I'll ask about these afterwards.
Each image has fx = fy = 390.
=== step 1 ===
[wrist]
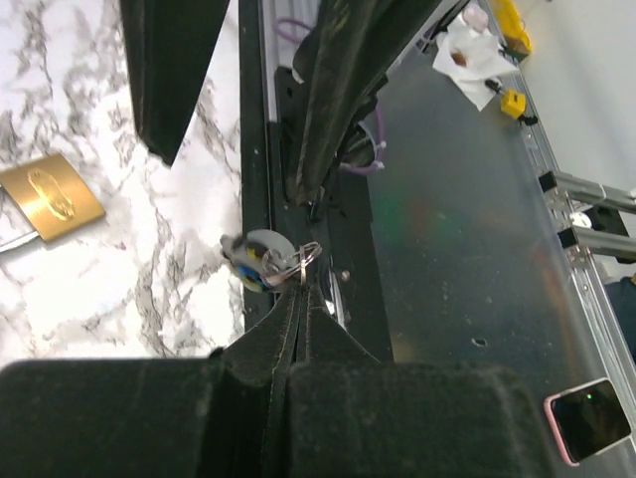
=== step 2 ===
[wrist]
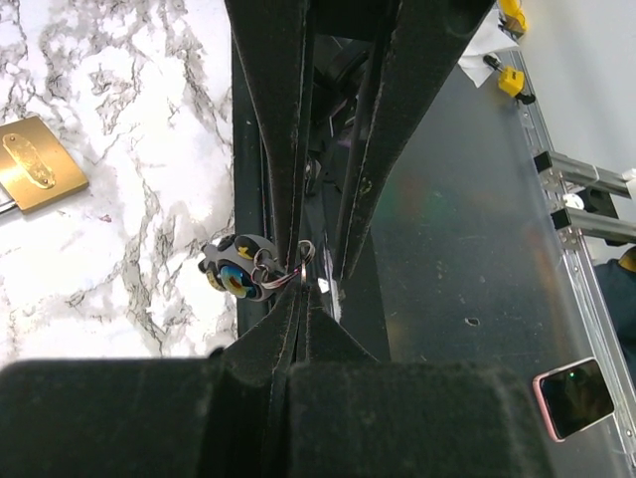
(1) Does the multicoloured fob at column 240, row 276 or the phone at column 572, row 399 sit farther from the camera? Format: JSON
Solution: {"estimate": "phone"}
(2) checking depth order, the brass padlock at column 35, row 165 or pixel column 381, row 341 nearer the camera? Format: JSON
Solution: {"estimate": "brass padlock at column 35, row 165"}
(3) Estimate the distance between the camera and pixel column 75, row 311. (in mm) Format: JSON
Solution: {"estimate_mm": 284}
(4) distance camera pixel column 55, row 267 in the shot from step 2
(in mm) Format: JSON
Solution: {"estimate_mm": 287}
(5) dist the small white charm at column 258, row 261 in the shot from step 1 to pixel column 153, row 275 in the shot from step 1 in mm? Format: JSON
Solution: {"estimate_mm": 227}
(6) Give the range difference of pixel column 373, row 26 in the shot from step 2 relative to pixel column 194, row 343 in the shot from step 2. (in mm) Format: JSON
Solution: {"estimate_mm": -195}
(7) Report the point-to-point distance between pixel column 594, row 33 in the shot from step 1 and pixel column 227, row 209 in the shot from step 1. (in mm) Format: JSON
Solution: {"estimate_mm": 2567}
